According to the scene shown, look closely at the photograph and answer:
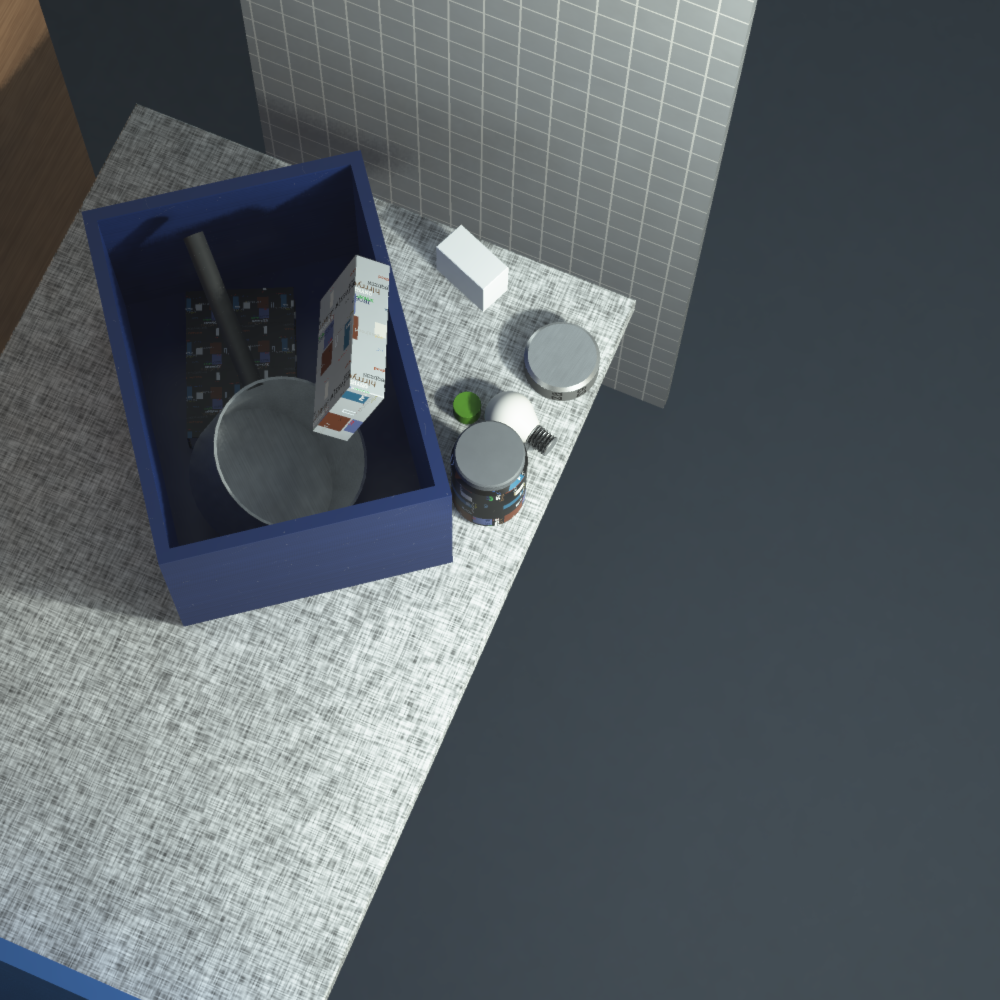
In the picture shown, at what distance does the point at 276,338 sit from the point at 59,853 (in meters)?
0.610

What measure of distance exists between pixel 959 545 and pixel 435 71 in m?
1.174

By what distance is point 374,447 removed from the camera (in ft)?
8.474

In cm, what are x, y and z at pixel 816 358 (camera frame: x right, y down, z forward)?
(49.8, -22.3, 366.1)

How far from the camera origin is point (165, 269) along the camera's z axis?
257.6 cm

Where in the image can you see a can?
(561,361)

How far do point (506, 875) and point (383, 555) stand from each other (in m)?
1.053

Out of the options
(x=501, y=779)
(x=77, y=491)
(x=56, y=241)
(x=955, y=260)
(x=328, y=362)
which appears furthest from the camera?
(x=955, y=260)

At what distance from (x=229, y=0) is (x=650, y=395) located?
98.8cm

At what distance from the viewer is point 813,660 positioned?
11.475 ft

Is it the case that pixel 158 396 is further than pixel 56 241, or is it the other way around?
pixel 56 241

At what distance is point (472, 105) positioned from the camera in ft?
9.781

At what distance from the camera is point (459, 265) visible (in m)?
2.594

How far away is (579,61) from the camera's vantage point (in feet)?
9.089

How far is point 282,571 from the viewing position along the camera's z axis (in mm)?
2424

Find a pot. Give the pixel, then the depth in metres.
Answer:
(265,438), 2.530 metres

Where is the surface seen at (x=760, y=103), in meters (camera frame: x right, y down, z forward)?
(0.427, -0.650, 3.810)

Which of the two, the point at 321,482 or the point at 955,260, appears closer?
the point at 321,482

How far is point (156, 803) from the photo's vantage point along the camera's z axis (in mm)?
2450
